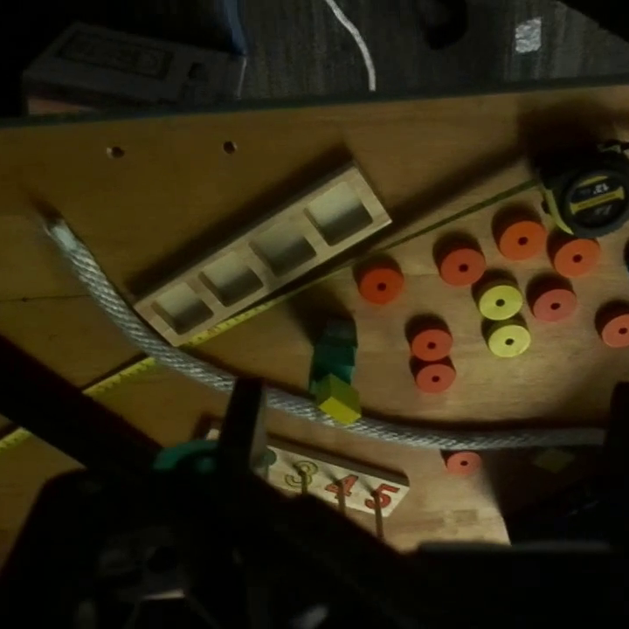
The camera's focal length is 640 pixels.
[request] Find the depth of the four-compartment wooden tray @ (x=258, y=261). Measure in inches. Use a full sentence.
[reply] The camera is separated from the four-compartment wooden tray @ (x=258, y=261) by 19.7 inches.
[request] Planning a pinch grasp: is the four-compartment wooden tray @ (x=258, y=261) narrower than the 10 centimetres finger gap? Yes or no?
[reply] yes
